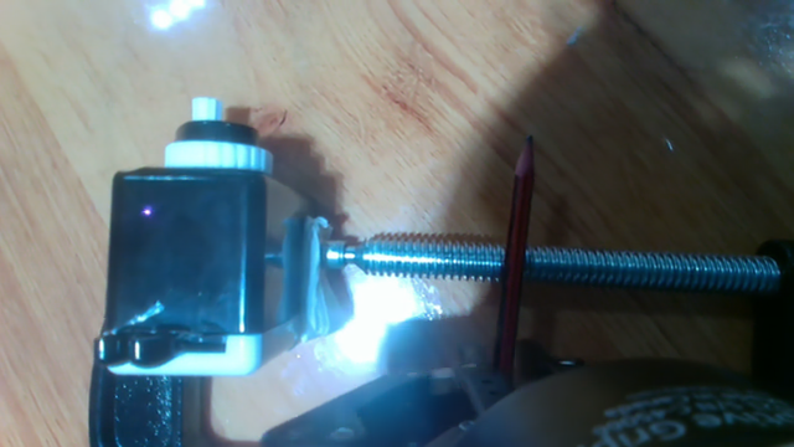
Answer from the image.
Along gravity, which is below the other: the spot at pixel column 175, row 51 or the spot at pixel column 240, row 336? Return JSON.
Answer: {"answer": "spot at pixel column 175, row 51"}
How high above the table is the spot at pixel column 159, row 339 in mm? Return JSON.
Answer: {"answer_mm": 91}
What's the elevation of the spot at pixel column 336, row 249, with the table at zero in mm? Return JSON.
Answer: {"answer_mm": 23}
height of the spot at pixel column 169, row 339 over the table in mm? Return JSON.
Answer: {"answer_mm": 89}
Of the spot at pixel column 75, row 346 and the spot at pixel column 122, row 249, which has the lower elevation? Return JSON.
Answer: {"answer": "spot at pixel column 75, row 346"}
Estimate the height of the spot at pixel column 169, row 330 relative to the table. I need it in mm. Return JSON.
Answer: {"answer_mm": 86}
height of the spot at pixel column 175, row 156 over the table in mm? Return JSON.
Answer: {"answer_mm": 75}
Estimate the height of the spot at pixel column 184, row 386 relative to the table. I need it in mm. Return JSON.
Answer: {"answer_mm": 16}
